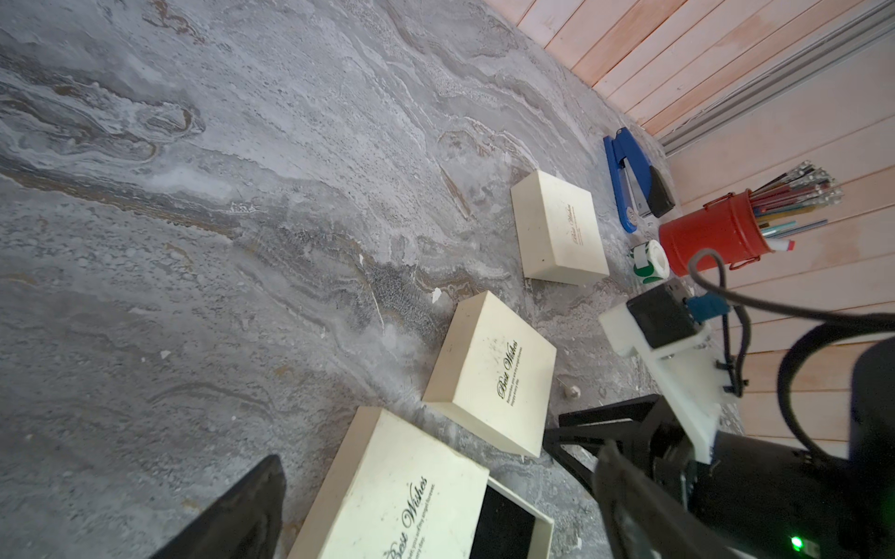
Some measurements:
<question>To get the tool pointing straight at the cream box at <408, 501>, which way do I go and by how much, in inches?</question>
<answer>left 0.6in / down 2.7in</answer>
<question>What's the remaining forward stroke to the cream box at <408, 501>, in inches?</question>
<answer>1.2in</answer>
